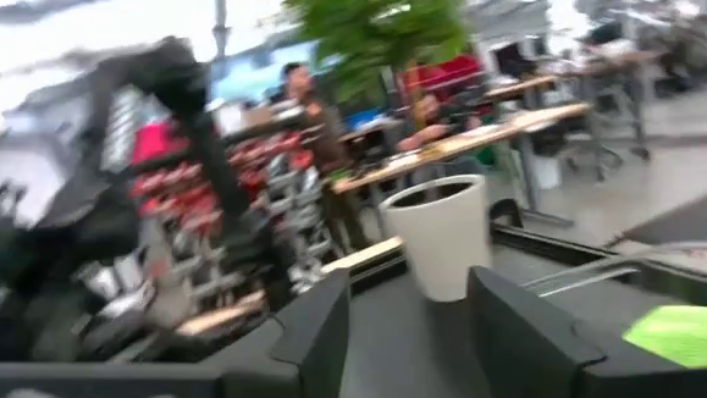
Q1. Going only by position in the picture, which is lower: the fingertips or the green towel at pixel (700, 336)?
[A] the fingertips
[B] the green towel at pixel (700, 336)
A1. [B] the green towel at pixel (700, 336)

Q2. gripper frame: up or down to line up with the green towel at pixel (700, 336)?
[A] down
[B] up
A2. [A] down

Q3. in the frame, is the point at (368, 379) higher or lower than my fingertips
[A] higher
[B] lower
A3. [B] lower

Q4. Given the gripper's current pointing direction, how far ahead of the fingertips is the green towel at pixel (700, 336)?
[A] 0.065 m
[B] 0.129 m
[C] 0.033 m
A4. [A] 0.065 m

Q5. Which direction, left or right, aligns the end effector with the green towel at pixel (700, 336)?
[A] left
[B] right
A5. [B] right

